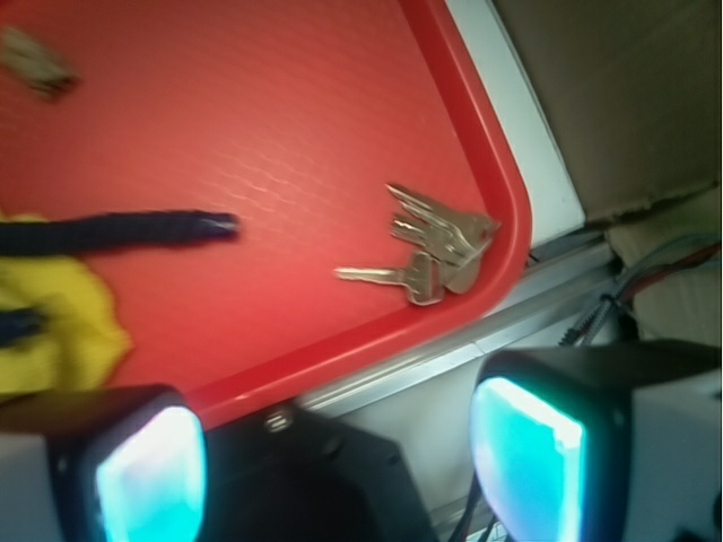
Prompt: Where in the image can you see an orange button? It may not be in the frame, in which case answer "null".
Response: null

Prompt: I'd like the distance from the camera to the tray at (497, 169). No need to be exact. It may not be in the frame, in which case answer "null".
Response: 195 millimetres.

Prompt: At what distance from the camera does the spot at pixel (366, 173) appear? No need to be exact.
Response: 208 millimetres.

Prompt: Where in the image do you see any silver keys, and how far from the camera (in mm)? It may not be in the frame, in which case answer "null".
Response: (435, 251), 202 millimetres

